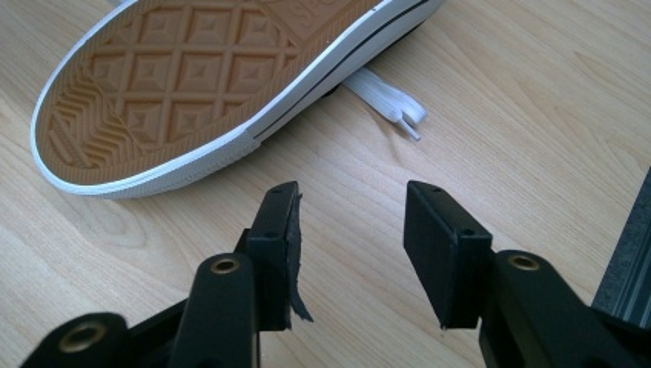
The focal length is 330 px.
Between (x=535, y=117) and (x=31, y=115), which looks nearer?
(x=31, y=115)

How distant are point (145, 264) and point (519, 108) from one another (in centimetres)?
24.9

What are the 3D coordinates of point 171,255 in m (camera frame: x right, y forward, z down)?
(-0.080, 0.173, 0.037)

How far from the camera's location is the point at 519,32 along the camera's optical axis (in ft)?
0.806

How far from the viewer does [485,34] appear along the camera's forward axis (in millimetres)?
242

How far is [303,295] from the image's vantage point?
17.4 cm

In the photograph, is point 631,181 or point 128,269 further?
point 631,181

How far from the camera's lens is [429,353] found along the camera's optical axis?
171mm

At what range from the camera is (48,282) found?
16.4 cm

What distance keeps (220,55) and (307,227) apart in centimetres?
9.7

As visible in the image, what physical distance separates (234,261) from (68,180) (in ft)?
0.417

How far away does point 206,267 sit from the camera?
0.223ft

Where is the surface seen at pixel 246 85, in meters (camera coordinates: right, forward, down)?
(-0.034, 0.145, -0.043)

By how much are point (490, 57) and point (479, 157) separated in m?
0.080

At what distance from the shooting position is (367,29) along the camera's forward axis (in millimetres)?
154

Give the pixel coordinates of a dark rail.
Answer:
(630, 269)

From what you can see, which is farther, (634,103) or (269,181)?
(634,103)

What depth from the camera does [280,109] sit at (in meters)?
0.147
